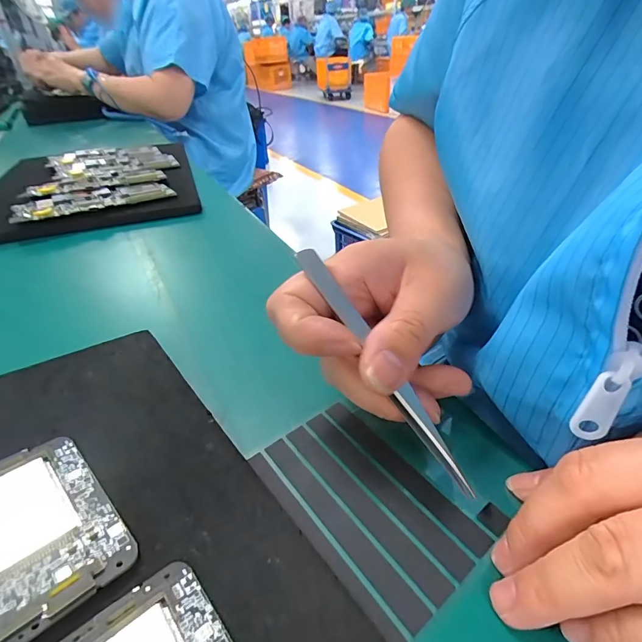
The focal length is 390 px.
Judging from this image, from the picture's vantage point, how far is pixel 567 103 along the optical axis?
0.522 ft

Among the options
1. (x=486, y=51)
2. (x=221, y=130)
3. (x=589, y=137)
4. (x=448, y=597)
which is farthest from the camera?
(x=221, y=130)

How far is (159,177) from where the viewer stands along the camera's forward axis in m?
0.478

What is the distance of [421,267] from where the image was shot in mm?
178

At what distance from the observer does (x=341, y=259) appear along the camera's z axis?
0.176 meters

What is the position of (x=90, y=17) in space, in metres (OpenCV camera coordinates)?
(-0.910, -1.199, 1.541)

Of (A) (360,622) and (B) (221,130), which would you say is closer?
(A) (360,622)

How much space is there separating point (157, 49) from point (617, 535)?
1043 mm

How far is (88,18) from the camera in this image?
1.581 meters

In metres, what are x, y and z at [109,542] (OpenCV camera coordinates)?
(-0.073, 0.077, 0.135)

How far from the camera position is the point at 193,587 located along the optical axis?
0.409 ft

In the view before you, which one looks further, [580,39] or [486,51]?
[486,51]

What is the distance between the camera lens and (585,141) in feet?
0.515

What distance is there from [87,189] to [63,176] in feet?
0.230

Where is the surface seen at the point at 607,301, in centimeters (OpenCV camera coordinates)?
(8.2, -0.6, 11.2)

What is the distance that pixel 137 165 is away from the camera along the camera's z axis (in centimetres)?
52.2

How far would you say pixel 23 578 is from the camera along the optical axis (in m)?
0.123

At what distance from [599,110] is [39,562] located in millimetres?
260

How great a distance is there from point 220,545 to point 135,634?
3.4cm

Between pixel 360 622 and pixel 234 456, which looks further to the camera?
pixel 234 456

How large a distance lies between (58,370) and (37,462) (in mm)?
66

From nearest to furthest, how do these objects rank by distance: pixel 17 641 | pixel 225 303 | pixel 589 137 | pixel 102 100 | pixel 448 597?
pixel 17 641
pixel 448 597
pixel 589 137
pixel 225 303
pixel 102 100

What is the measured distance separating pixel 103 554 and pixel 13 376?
124mm
